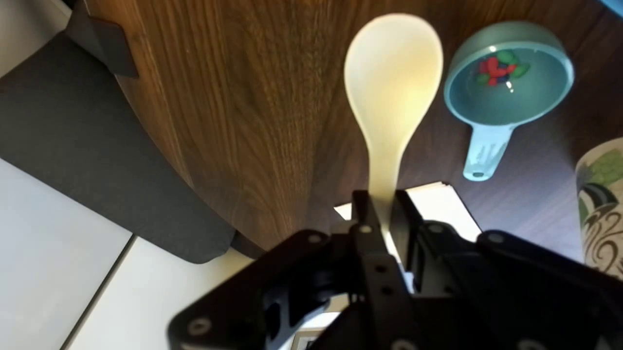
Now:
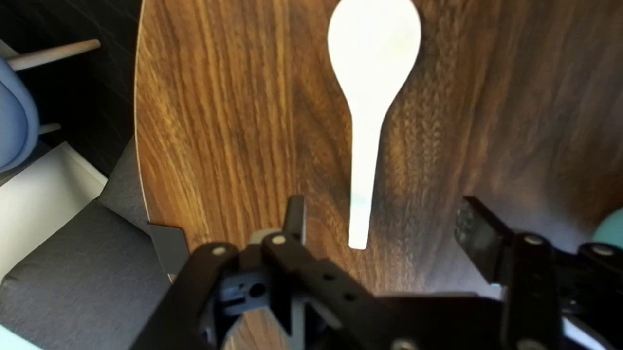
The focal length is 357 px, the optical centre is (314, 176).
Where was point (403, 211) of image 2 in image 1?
[312, 23]
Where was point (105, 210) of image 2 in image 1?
[74, 47]
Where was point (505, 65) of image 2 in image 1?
out of view
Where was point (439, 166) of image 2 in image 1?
out of view
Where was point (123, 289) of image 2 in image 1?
[98, 127]
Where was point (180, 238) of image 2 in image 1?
[120, 36]
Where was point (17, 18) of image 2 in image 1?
out of view
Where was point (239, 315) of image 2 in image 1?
on the gripper
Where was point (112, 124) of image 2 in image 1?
out of view
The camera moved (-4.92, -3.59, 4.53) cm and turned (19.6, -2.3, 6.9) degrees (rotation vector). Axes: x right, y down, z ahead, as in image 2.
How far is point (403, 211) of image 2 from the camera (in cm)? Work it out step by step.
In image 1: (312, 23)
Lens distortion: small
Corrected for the turn = (312, 23) rotated by (-19.6, 2.3, -6.9) degrees = (316, 154)
Shift in x = 316 - 403 = -87 px
Pixels from centre = 316 - 314 = 2 px
Depth = (focal length * move right - pixels from centre * move ahead) / shift = (357 * (-4.92) - 2 * 4.53) / (-87) = (-1756.44 - 9.06) / (-87) = -1765.5 / (-87) = 20.3 cm
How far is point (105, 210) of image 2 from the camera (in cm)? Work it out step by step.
In image 1: (74, 47)
Lens distortion: small
Corrected for the turn = (74, 47) rotated by (-19.6, 2.3, -6.9) degrees = (99, 202)
Shift in y = 202 - 210 = -8 px, too small to triangulate
Depth ≈ 133.5 cm
